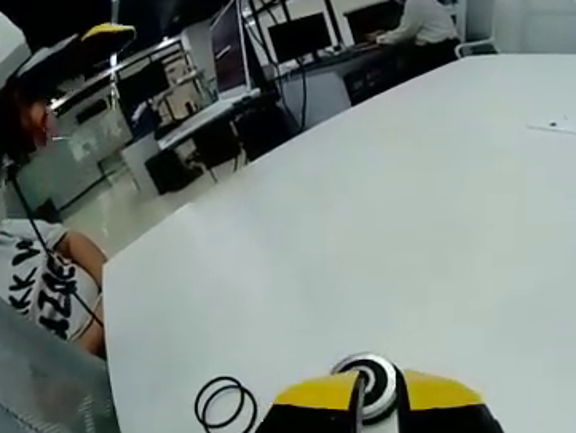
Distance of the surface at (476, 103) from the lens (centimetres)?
51 centimetres
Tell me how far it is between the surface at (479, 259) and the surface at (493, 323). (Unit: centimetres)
6 centimetres
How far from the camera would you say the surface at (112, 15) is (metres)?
3.46 metres
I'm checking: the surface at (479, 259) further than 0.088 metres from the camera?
Yes
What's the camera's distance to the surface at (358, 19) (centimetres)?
314 centimetres
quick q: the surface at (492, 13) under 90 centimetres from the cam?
No
